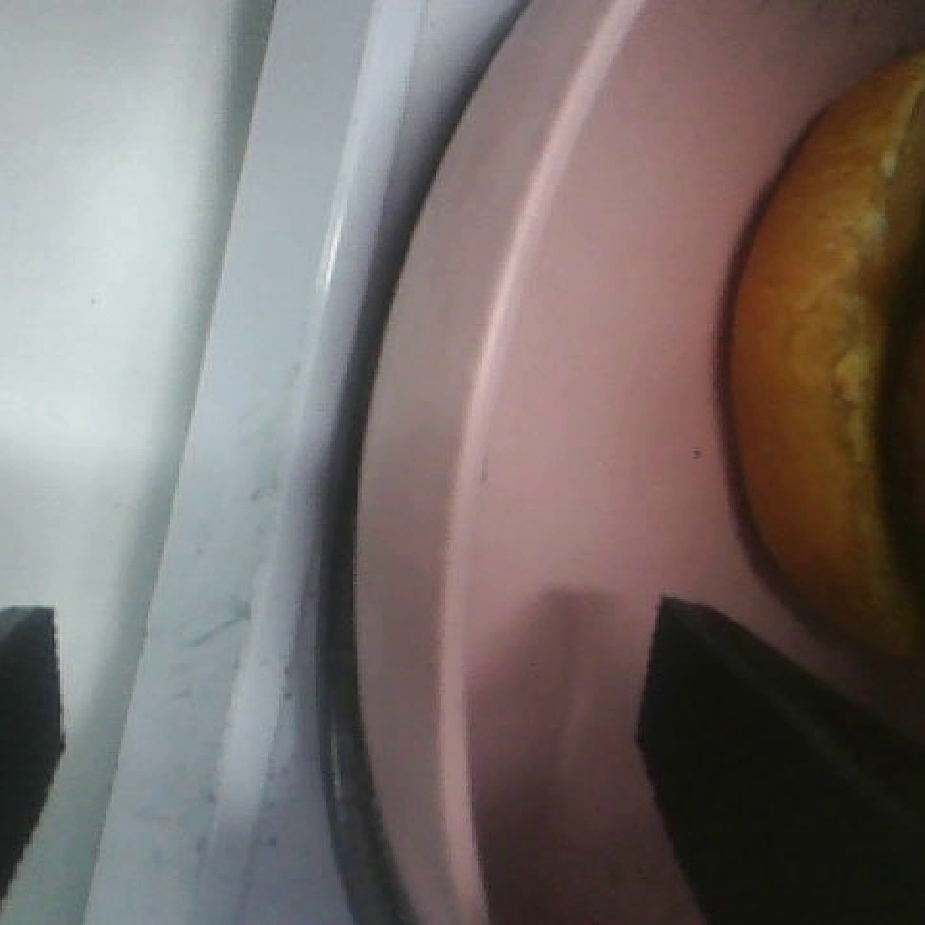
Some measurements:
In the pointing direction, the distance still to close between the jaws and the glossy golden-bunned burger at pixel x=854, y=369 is 1.7 inches.
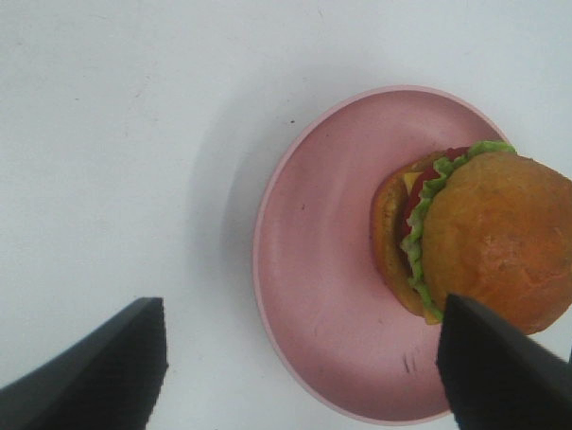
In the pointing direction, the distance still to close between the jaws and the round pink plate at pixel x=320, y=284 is 6.1 inches.
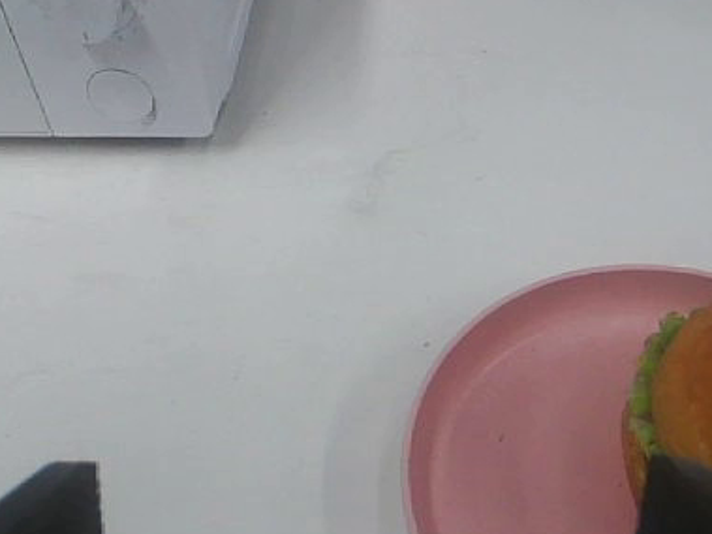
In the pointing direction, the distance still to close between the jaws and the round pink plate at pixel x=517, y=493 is 9.1 inches.
